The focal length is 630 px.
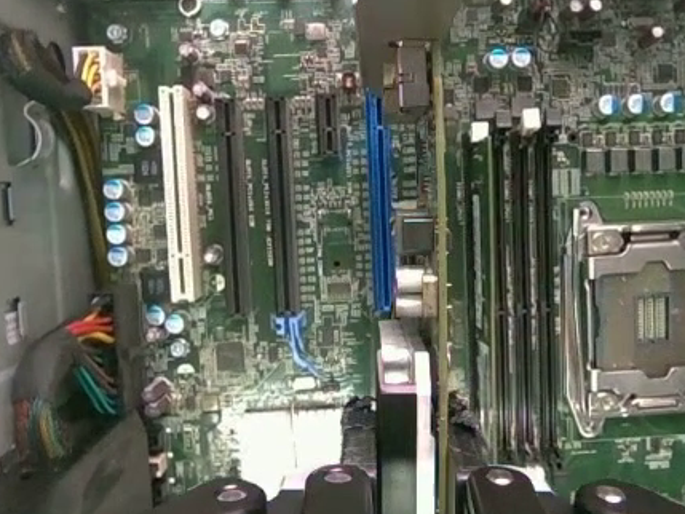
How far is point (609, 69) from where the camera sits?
0.845 feet

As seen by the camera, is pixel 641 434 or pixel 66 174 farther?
pixel 641 434

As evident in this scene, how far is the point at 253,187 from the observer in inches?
10.42

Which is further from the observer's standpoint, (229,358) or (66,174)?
(229,358)

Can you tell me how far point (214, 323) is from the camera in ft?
0.887

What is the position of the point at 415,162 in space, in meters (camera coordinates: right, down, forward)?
(0.031, -0.040, 0.262)

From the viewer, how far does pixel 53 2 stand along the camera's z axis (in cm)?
24.2

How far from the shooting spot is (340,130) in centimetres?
26.1

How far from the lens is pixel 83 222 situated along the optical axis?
10.30 inches

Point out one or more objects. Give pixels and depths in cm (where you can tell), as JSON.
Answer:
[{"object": "motherboard", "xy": [331, 165], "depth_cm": 26.3}, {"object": "gpu", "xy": [415, 243]}, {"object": "silver processor socket", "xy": [652, 315], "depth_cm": 26.5}]

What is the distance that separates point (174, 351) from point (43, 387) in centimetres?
6.9

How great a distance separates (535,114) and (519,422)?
0.431 ft

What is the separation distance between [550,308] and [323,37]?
0.148 metres

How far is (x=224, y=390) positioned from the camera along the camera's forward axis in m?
0.273

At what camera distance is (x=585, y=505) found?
3.85 inches

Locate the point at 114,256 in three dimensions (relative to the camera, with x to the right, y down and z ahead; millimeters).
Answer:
(-92, 0, 259)

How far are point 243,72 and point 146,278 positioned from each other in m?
0.094
